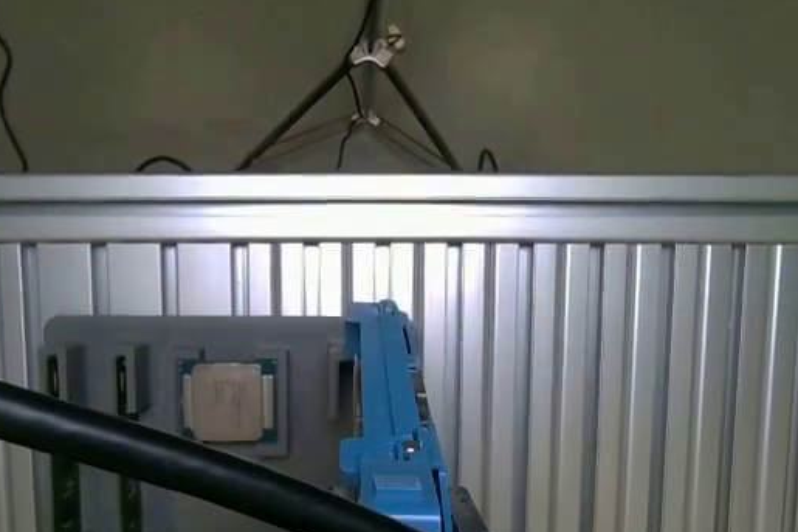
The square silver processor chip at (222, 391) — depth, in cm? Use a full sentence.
The distance between the lens and the square silver processor chip at (222, 391) is 32 cm.
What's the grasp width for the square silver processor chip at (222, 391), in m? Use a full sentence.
From the image, the width of the square silver processor chip at (222, 391) is estimated at 0.04 m.
